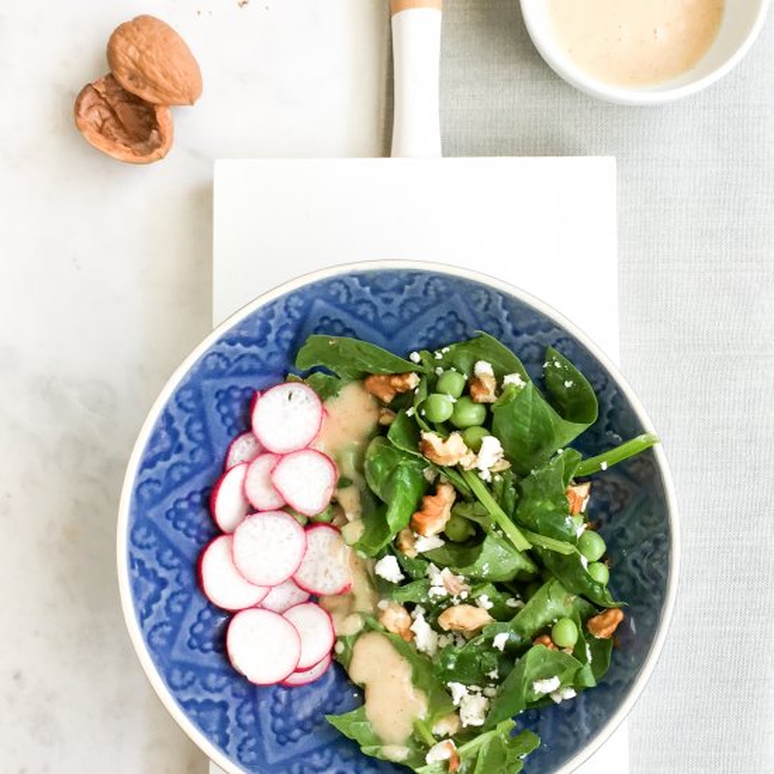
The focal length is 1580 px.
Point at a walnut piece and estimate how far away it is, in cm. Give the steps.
Location: (123, 123)
Opposite edges: (78, 96), (168, 149)
Apparent size = √((168 − 78)² + (149 − 96)²) = 104 px
Physical size ≈ 4.1 cm
Depth = focal length × physical size ÷ apparent size = 1580 × 4.1 ÷ 104 = 62.3 cm
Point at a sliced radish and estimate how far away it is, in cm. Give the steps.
Location: (262, 646)
Opposite edges: (234, 617), (289, 674)
Apparent size = √((289 − 234)² + (674 − 617)²) = 79 px
Physical size ≈ 2.8 cm
Depth = focal length × physical size ÷ apparent size = 1580 × 2.8 ÷ 79 = 56.0 cm
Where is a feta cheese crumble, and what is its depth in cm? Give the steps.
Location: (424, 633)
Opposite edges: (414, 608), (431, 655)
Apparent size = √((431 − 414)² + (655 − 608)²) = 50 px
Physical size ≈ 1.8 cm
Depth = focal length × physical size ÷ apparent size = 1580 × 1.8 ÷ 50 = 56.9 cm
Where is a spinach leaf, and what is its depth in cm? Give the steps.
Location: (349, 358)
Opposite edges: (299, 351), (418, 368)
Apparent size = √((418 − 299)² + (368 − 351)²) = 120 px
Physical size ≈ 4.3 cm
Depth = focal length × physical size ÷ apparent size = 1580 × 4.3 ÷ 120 = 56.6 cm
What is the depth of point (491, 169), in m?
0.617
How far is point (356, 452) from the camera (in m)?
0.581
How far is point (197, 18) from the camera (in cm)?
63.6
